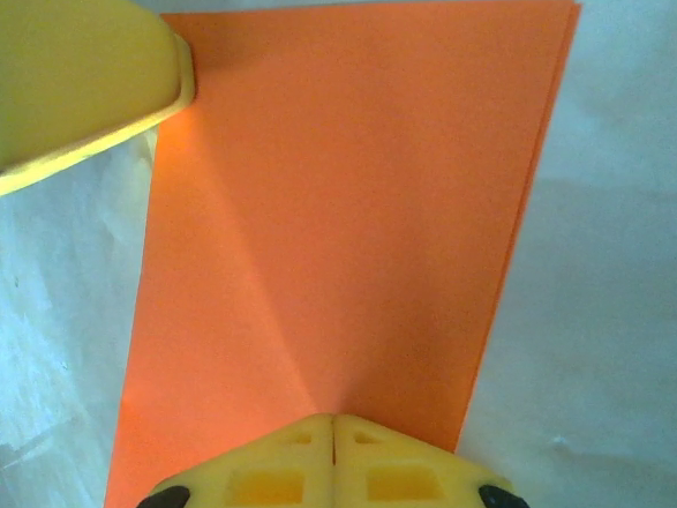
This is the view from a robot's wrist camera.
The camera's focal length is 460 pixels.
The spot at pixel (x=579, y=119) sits 0.061 meters from the camera.
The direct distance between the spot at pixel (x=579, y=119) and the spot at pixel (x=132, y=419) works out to 0.155 meters.
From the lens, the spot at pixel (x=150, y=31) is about 0.082 meters away.
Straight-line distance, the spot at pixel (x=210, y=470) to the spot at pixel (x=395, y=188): 0.055 meters.
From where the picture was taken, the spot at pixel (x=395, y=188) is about 0.080 meters away.
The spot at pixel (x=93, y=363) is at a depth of 0.167 meters.
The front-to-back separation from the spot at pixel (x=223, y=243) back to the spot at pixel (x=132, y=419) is 0.040 meters.
